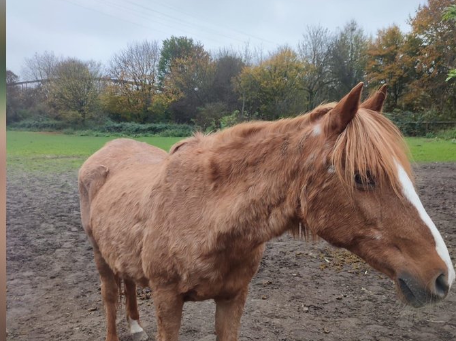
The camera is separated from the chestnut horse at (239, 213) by 64.2in.
